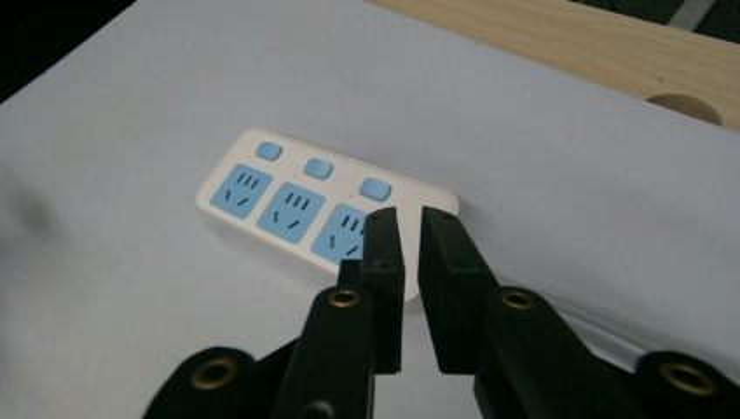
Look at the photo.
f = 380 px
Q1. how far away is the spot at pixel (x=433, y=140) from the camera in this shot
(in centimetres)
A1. The spot at pixel (x=433, y=140) is at a depth of 26.7 centimetres.

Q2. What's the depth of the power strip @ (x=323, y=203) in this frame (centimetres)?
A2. Looking through the camera, the power strip @ (x=323, y=203) is about 22.9 centimetres away.

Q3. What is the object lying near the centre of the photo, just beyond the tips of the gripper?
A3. A power strip

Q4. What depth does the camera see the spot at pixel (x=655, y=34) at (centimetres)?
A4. The camera sees the spot at pixel (x=655, y=34) at a depth of 29.4 centimetres.

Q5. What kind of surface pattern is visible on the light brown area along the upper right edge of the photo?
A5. The light brown area displays a wood grain pattern.

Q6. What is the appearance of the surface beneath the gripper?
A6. It is a plain, smooth surface of a pale white or light grey colour.

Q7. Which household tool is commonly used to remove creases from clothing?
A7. An iron

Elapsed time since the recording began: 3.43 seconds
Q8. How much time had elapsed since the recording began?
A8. The elapsed time since the recording began was 3.43 seconds.

